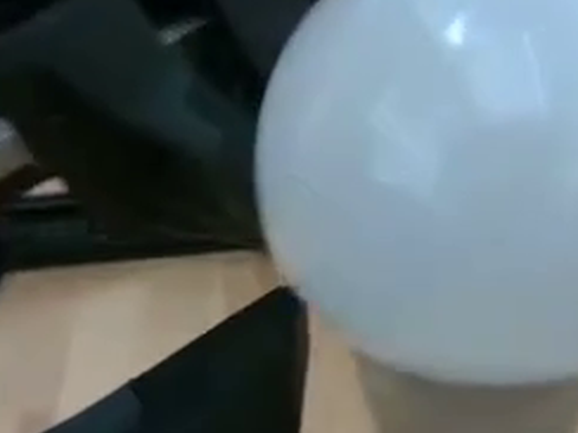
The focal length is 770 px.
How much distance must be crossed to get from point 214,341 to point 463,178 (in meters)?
0.034

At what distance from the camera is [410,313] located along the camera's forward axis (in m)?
0.076

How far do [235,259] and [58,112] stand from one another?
0.410m

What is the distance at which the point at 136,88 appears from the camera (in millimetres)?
148

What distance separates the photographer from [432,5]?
0.247 feet

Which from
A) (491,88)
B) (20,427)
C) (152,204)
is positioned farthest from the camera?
(20,427)

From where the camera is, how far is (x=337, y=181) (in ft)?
0.253

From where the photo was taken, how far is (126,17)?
0.493 ft

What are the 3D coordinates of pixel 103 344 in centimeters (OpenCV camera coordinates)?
(-10.7, 7.6, 49.0)

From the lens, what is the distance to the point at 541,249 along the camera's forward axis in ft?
0.235

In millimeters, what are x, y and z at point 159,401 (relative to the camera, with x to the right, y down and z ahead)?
(-11, 17, 74)

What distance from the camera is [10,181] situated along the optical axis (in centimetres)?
17.9

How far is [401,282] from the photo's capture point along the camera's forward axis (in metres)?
0.075

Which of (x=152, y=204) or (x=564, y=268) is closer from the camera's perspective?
(x=564, y=268)

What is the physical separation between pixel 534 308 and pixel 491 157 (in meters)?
0.016

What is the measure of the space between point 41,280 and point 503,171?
0.511m

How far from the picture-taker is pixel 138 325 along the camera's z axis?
19.82 inches

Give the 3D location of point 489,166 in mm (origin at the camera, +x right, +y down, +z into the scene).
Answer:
(19, -5, 71)

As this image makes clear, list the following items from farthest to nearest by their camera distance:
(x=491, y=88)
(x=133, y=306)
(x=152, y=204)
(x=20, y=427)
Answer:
1. (x=133, y=306)
2. (x=20, y=427)
3. (x=152, y=204)
4. (x=491, y=88)

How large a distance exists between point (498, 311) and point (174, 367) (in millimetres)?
33

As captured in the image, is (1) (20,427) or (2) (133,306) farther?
(2) (133,306)
